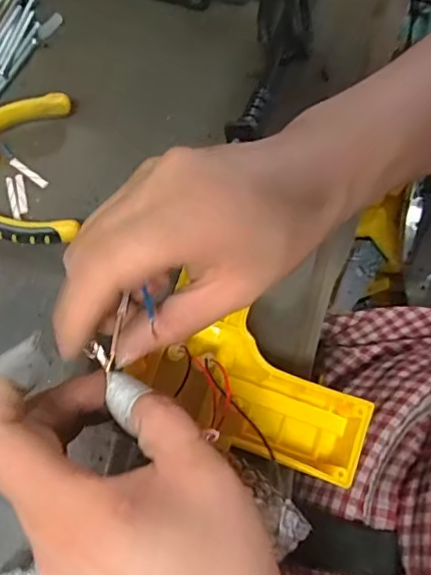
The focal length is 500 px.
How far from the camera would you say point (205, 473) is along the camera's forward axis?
0.16 metres

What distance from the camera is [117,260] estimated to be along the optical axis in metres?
0.16

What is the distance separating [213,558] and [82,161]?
0.798ft

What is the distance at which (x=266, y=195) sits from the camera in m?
0.18

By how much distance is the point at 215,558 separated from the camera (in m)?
0.14

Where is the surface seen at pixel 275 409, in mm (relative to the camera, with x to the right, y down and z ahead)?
(27, 65, 267)

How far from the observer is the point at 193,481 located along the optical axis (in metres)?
0.16

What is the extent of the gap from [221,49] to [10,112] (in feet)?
0.50

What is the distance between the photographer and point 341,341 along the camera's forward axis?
1.408 ft

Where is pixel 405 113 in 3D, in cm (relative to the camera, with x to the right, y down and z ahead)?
(7.3, -7.0, 24.7)

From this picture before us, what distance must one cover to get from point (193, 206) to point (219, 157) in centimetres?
2.9

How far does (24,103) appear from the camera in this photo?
294 mm

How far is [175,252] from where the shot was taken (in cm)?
16.8

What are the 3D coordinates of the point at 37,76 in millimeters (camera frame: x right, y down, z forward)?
(-119, -134, 324)

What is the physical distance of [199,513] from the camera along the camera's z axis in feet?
0.49
